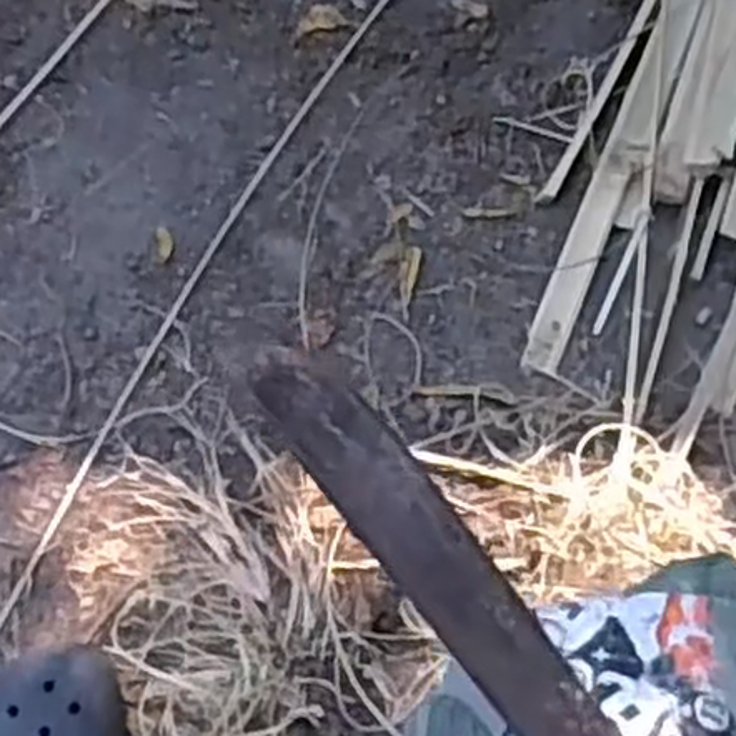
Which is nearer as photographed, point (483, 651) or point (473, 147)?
point (483, 651)

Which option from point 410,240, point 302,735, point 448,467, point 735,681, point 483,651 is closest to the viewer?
point 483,651

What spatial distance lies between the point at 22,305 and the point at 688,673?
791 millimetres

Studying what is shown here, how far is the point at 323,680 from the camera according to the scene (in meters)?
0.879

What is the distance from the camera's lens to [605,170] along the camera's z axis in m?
1.107

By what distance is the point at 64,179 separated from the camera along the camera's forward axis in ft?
3.763

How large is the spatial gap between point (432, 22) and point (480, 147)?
0.542 feet

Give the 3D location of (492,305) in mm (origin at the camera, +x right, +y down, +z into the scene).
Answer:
(111, -56, 1064)

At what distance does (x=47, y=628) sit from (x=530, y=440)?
40.1cm

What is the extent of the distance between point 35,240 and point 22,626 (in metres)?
0.370

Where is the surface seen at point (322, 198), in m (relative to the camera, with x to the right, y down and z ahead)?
(-0.043, -0.160, 1.122)

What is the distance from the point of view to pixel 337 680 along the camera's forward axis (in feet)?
2.880

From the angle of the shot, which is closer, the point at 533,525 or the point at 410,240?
the point at 533,525

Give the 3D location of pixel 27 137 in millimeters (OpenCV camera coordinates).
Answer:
(-338, -229, 1178)

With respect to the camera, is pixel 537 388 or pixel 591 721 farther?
pixel 537 388

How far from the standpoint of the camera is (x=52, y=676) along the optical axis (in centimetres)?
84.4

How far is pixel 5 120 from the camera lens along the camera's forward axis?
3.892 ft

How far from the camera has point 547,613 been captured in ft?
1.483

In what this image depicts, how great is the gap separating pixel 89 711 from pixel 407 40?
72.4 centimetres

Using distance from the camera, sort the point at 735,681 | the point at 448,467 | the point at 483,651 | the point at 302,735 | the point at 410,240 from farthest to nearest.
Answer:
the point at 410,240
the point at 448,467
the point at 302,735
the point at 735,681
the point at 483,651

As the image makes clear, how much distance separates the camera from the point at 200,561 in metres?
0.926

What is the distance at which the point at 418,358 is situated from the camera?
104.1 cm

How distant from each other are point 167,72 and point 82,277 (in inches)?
10.08
